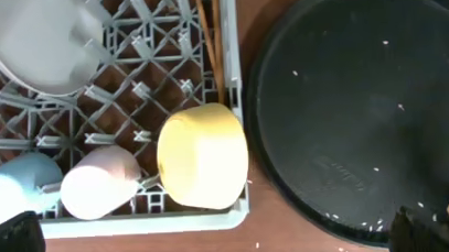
[request] What's the left-right separation from the fingertips to the light-blue cup at pixel <10, 193>?
[reply] 214 millimetres left
[request] How much left-right adjustment before the fingers are lined up with the grey-green plate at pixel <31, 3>?
[reply] 206 millimetres left
[request] How far is the pink cup at pixel <100, 183> displaced sideways from the gripper fingers?
[reply] 122 millimetres left
[request] How far forward is the grey-green plate, measured from the fingertips along where the gripper points?
[reply] roughly 327 millimetres
